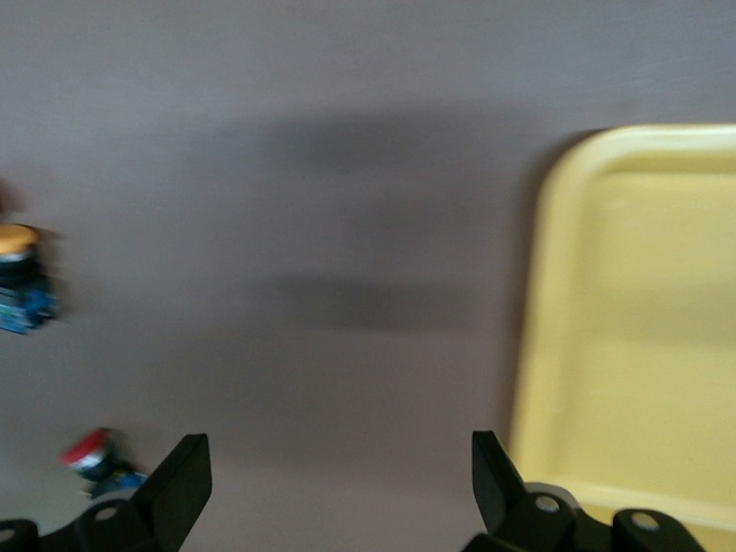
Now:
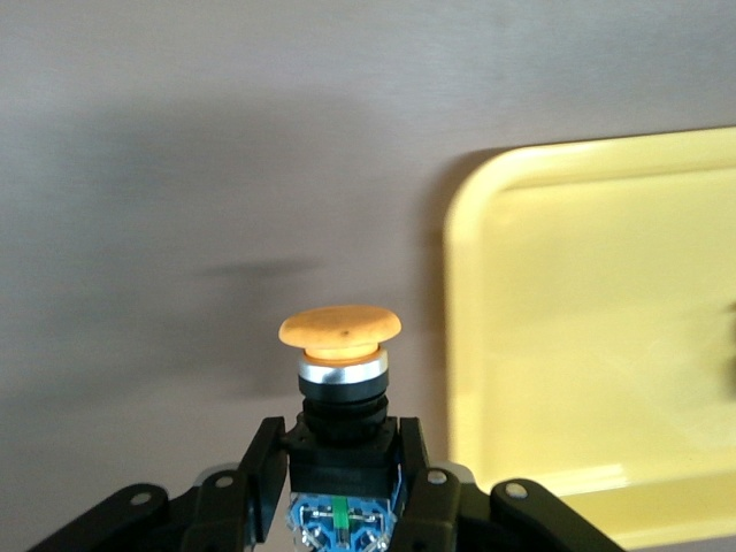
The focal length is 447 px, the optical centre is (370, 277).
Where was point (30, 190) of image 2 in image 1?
[215, 130]
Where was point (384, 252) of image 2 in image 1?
[487, 219]
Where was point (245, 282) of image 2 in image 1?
[360, 227]
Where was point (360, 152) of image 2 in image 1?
[477, 121]
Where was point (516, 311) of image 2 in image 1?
[616, 300]
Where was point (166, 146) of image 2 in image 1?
[315, 103]
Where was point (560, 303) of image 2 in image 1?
[669, 301]
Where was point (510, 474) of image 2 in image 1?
[584, 472]
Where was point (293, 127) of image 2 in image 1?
[421, 94]
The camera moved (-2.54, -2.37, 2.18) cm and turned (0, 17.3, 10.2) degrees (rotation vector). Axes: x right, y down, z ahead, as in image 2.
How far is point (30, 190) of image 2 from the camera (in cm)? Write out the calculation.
In image 1: (215, 130)
Lens distortion: small
With the camera's turn undone = (215, 130) rotated by (0, -17.3, -10.2) degrees = (10, 152)
Disparity in y = 152 − 190 = -38 px
Pixels from centre = 152 − 277 = -125 px
Depth = (focal length × move down − pixels from centre × move ahead) ÷ disparity = (447 × (-2.37) − (-125) × 2.18) ÷ (-38) = (-1059.39 − (-272.5)) ÷ (-38) = -786.89 ÷ (-38) = 20.7 cm
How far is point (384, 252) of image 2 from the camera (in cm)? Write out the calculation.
In image 1: (487, 219)
Lens distortion: small
With the camera's turn undone = (487, 219) rotated by (0, -17.3, -10.2) degrees = (338, 213)
Disparity in x = 338 − 384 = -46 px
Pixels from centre = 338 − 370 = -32 px
Depth = (focal length × move right − pixels from centre × move ahead) ÷ disparity = (447 × (-2.54) − (-32) × 2.18) ÷ (-46) = (-1135.38 − (-69.76)) ÷ (-46) = -1065.62 ÷ (-46) = 23.2 cm
